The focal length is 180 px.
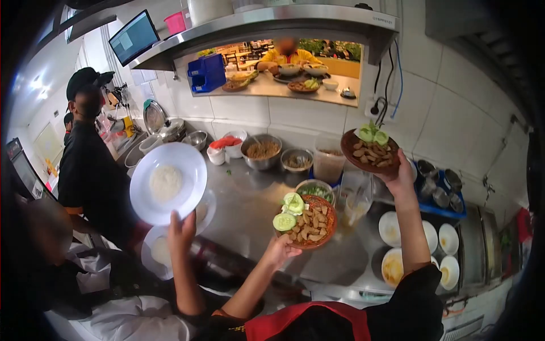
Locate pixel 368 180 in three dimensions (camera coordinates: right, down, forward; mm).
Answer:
(435, 40, 725)

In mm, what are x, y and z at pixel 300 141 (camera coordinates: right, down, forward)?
(132, -157, 880)

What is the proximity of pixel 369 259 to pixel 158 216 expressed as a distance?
712mm

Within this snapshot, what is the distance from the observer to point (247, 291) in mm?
340

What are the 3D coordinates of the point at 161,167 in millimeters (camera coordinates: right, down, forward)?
(-294, -12, 387)

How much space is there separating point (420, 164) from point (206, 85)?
1290 mm

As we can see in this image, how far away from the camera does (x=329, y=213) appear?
0.45 m

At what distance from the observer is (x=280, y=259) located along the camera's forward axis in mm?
384

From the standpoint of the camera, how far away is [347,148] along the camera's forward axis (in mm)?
403

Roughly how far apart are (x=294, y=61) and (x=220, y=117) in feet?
2.60

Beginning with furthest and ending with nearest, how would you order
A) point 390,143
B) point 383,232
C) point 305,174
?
point 305,174, point 383,232, point 390,143

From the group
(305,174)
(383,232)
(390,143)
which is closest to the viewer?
(390,143)

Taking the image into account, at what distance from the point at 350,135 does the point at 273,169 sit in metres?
0.54

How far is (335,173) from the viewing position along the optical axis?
779 millimetres

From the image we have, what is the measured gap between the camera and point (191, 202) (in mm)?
365

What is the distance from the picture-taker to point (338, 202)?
2.371 ft

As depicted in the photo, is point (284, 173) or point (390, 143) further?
point (284, 173)

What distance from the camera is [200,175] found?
0.40m

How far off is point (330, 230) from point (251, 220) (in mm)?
390

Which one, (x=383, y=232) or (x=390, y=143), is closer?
(x=390, y=143)

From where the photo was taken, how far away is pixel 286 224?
17.31 inches

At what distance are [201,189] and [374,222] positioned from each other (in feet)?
2.34

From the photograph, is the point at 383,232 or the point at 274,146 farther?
the point at 274,146
